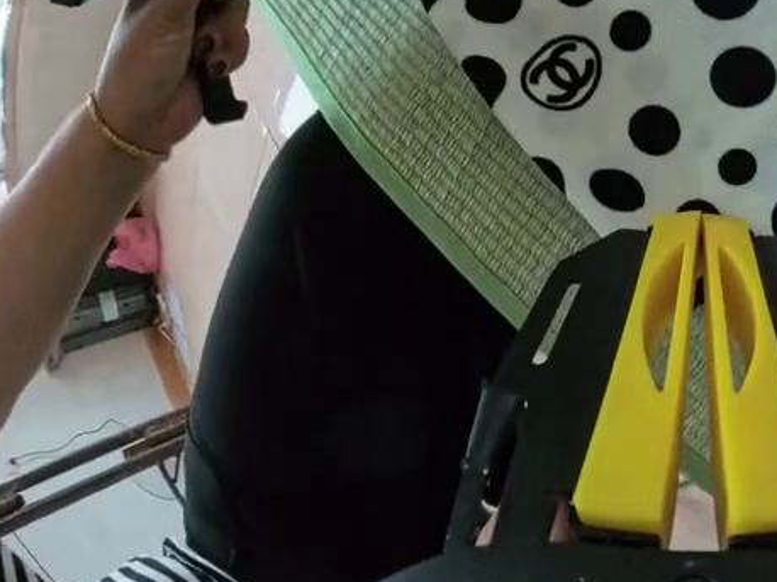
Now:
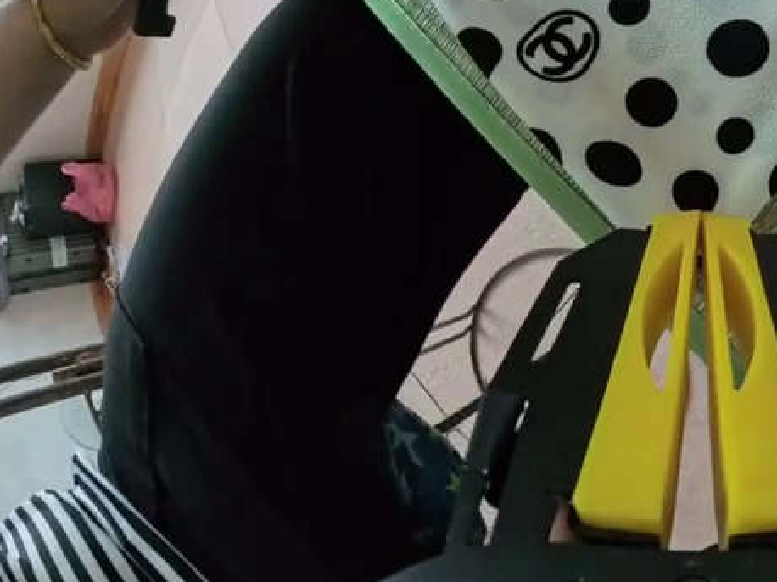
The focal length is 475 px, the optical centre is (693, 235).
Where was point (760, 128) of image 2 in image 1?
moved
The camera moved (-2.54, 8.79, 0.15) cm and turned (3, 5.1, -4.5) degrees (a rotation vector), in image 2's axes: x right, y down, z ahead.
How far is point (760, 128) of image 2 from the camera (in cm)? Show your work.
In image 1: it moved, so can't triangulate
Estimated depth ≈ 15.0 cm
